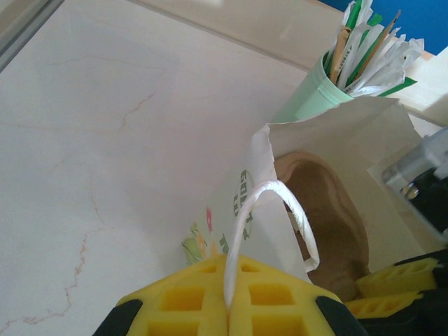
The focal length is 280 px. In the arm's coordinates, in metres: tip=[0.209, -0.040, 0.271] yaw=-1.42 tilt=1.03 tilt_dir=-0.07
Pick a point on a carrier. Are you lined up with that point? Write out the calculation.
Carrier: pixel (329, 211)
Spot straight below the gripper: (148, 314)
Error right in the image ≈ 0.111 m
Error up in the image ≈ 0.063 m
Image right, in the arm's axes = (cos(yaw), sin(yaw)) = (cos(-1.42), sin(-1.42)) = (0.150, -0.989)
Image up, in the arm's axes = (-sin(yaw), cos(yaw)) = (0.989, 0.150)
Move = error right * image right + error up * image up = 0.111 * (0.150, -0.989) + 0.063 * (0.989, 0.150) = (0.079, -0.100) m
New position = tip + move = (0.209, -0.040) + (0.079, -0.100) = (0.288, -0.140) m
Distance to move = sqrt(0.079^2 + (-0.100)^2) = 0.127 m
Lined up (within 0.02 m)? 0.127 >= 0.02, so no
